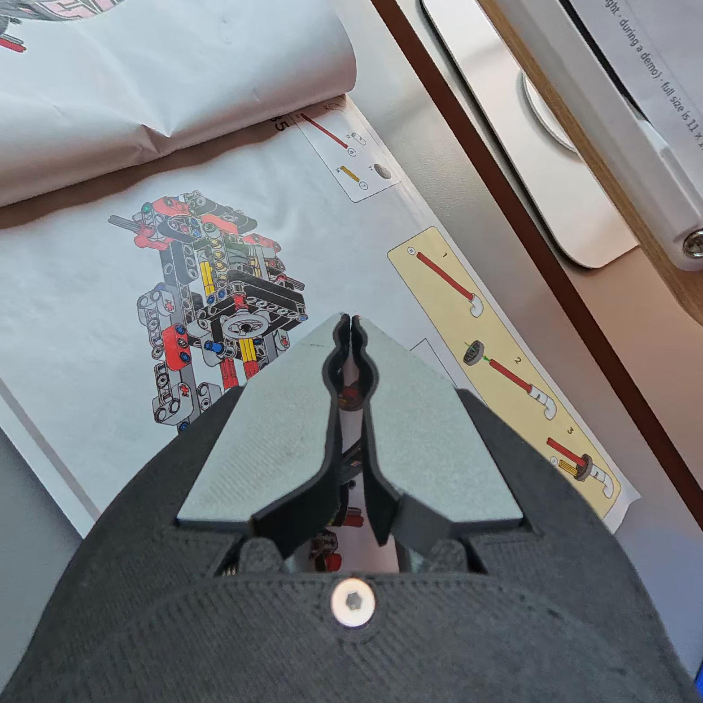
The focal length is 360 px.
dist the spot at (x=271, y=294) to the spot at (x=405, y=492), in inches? 4.0 inches
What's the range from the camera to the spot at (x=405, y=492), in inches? 2.7 inches
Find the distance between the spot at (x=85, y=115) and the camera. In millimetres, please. 121 millimetres
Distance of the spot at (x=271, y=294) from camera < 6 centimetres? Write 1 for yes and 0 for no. 0
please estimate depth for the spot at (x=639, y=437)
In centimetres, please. 21.5 centimetres
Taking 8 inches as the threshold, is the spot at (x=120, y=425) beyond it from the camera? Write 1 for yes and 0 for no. 0
